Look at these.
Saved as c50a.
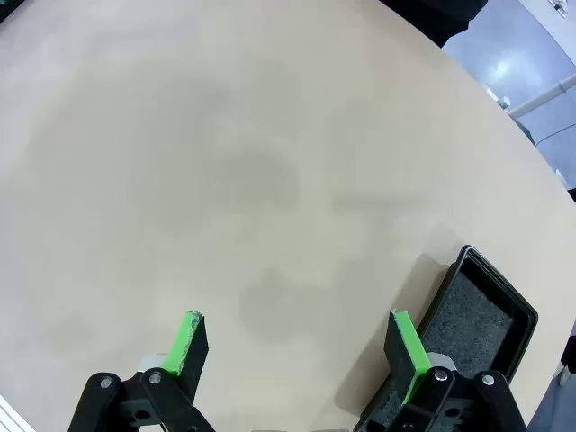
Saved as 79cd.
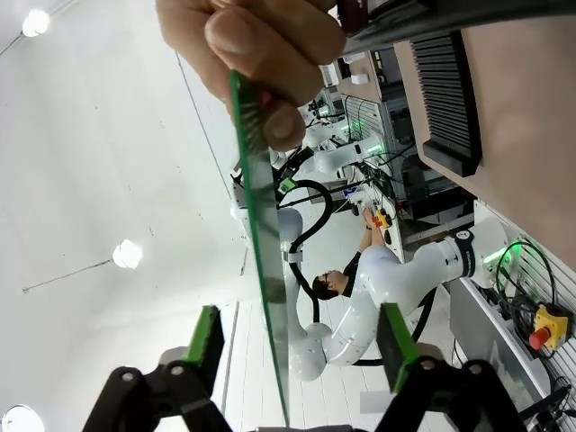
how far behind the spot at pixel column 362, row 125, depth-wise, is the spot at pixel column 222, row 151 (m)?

2.972 m

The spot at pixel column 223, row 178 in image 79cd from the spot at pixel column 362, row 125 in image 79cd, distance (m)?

3.526 m

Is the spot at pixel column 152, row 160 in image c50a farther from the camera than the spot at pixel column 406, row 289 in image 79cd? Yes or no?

No

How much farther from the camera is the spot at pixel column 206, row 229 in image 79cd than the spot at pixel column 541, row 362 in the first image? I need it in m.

5.193 m

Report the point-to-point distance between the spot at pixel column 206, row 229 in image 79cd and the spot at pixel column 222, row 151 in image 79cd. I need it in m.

1.390 m

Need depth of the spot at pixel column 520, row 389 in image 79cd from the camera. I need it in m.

0.629 m

